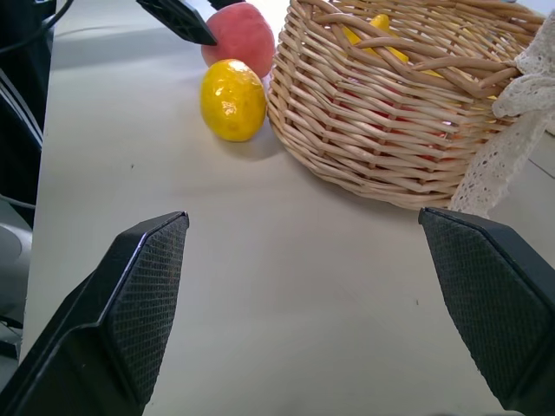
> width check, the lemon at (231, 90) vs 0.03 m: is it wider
Yes
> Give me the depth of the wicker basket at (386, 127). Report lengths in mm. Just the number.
196
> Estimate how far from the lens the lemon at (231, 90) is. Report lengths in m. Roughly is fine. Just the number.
0.25
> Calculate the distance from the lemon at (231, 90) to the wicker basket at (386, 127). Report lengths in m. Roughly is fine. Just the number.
0.12
